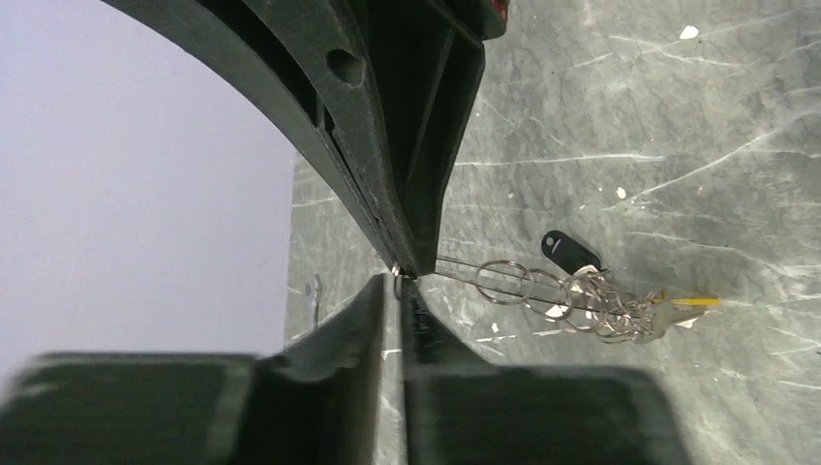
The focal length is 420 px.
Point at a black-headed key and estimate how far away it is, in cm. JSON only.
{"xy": [569, 252], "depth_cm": 29.9}
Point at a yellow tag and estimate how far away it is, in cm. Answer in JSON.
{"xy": [692, 302], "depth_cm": 23.4}
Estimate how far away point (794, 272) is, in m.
0.202
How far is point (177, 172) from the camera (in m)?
0.657
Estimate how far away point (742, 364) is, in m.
0.212
